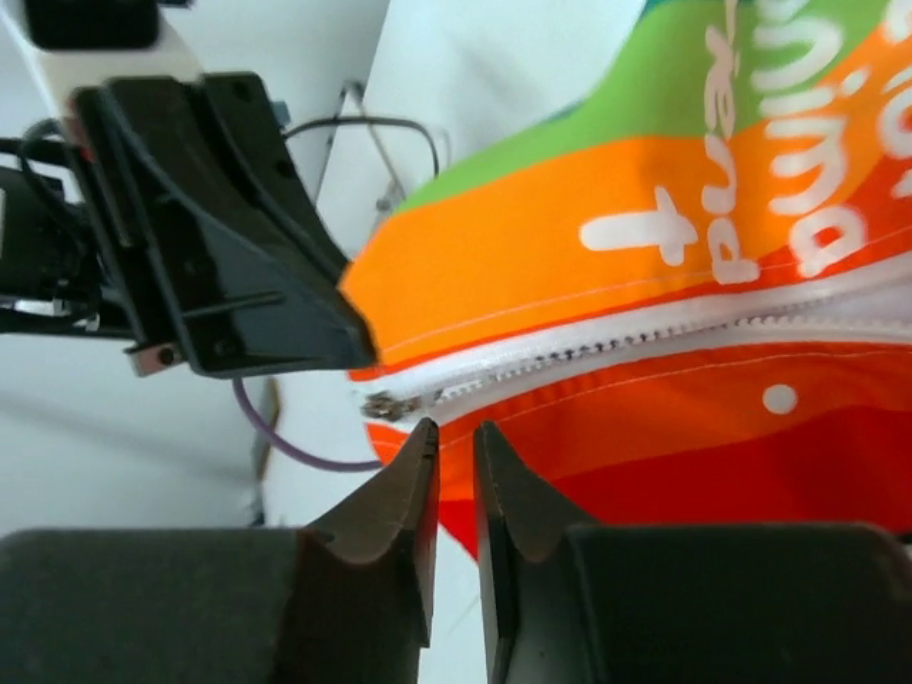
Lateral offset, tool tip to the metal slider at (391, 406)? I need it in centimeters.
left by 1.8

